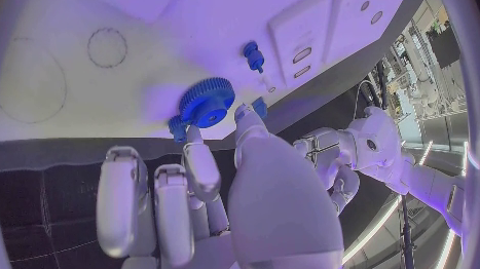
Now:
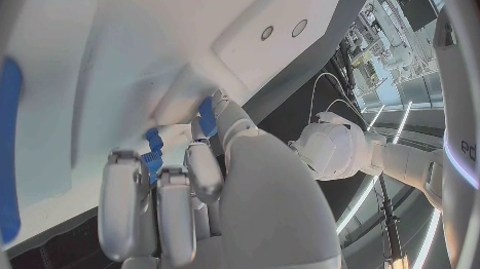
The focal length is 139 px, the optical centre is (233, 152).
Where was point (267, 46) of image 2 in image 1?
[356, 20]
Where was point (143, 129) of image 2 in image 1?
[251, 33]
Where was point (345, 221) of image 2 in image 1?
[354, 250]
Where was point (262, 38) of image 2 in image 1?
[359, 9]
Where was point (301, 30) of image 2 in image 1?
[375, 21]
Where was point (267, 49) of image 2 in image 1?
[355, 23]
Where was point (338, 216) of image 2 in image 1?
[351, 241]
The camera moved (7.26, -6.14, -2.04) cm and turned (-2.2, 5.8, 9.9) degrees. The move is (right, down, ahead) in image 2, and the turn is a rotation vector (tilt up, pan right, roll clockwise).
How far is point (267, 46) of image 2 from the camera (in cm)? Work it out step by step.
In image 1: (356, 20)
Lens distortion: too large to triangulate
Depth by eye ≈ 11.7 cm
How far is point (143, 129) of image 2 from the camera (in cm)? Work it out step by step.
In image 1: (251, 33)
Lens distortion: too large to triangulate
Depth by eye ≈ 10.9 cm
